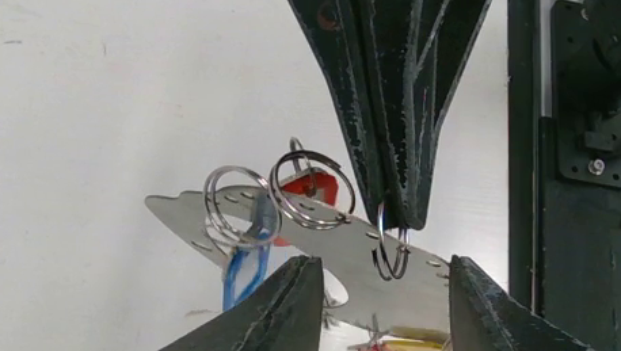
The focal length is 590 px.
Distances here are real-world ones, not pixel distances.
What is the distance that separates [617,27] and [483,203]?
172mm

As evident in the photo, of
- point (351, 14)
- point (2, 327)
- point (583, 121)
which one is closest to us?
point (351, 14)

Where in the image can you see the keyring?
[392,259]

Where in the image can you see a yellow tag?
(421, 344)

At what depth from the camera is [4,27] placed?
0.509 meters

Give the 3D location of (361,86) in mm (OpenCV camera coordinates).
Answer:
(12, -20, 134)

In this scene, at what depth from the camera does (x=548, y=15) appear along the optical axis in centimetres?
56.4

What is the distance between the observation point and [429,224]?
466 millimetres

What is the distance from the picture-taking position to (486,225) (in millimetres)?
468

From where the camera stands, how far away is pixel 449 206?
47.3cm

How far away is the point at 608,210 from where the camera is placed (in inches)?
18.95

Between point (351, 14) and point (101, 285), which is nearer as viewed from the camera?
point (351, 14)

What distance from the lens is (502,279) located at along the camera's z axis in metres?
0.450

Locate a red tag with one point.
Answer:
[312,189]

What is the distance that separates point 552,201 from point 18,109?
0.433 meters

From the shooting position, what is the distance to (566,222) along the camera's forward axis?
0.474 meters

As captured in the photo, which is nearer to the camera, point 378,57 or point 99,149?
point 378,57

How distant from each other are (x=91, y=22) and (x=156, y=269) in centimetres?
22.0

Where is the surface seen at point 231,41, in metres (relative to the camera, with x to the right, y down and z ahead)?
(-0.066, -0.114, 0.521)

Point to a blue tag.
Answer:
(240, 271)

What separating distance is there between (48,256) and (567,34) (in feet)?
1.596
